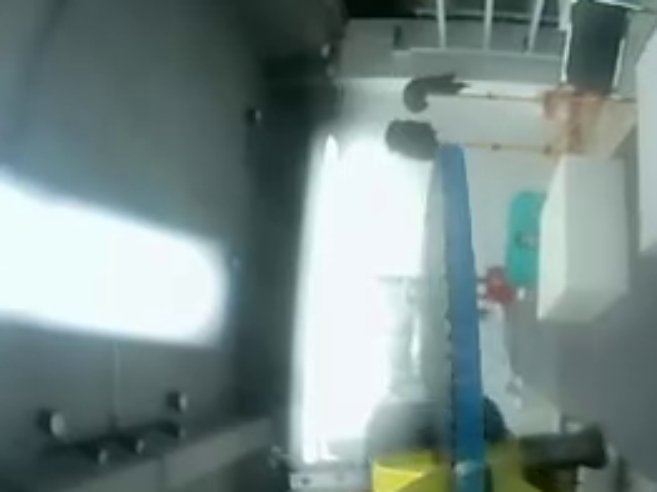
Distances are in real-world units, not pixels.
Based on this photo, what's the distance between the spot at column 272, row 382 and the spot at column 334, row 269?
around 1.17 metres
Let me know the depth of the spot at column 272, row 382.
around 4.69 metres
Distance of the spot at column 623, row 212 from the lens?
around 0.99 metres
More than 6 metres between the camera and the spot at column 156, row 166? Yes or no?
no
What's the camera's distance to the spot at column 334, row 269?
around 4.69 metres
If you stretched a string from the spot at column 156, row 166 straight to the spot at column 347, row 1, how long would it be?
around 2.88 metres
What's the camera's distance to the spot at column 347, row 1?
around 5.13 metres
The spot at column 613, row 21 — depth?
around 1.34 metres
